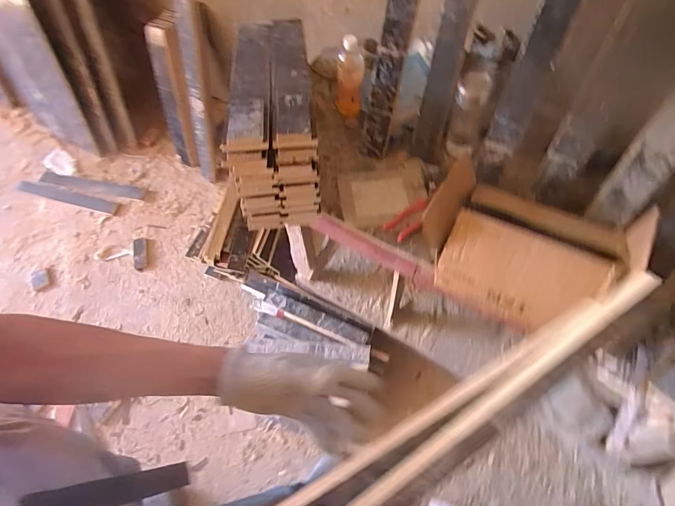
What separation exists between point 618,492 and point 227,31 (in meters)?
1.867

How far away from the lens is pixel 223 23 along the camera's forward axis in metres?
1.373

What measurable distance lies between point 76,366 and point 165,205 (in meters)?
1.464

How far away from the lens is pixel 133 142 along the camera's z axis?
1.845 meters

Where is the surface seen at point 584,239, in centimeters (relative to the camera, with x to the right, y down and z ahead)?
(44.1, -2.4, 73.5)

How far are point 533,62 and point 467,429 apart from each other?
68.6 cm

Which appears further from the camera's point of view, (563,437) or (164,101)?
(164,101)

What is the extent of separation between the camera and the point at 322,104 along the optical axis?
1.102m

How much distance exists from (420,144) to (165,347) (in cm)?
83.2

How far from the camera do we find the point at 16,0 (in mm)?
1415

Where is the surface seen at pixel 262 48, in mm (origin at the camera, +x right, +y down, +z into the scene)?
(-181, -496, 997)

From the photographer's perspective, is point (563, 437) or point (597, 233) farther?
point (563, 437)

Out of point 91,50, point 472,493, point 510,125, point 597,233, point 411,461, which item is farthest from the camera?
point 91,50

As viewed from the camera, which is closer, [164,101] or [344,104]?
[344,104]

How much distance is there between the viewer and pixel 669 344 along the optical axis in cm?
72.4

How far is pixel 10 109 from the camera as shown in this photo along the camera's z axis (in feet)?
6.498

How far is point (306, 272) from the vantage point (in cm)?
138.3

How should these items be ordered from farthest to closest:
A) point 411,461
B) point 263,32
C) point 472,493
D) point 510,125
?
point 472,493, point 263,32, point 510,125, point 411,461

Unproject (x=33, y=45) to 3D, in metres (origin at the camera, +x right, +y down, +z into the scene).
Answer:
(-1.158, -0.791, 1.568)

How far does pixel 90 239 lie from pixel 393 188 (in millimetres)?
1363

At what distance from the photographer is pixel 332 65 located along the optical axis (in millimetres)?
1161

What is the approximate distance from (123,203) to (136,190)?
8.2 cm

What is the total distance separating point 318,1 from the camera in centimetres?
119.4
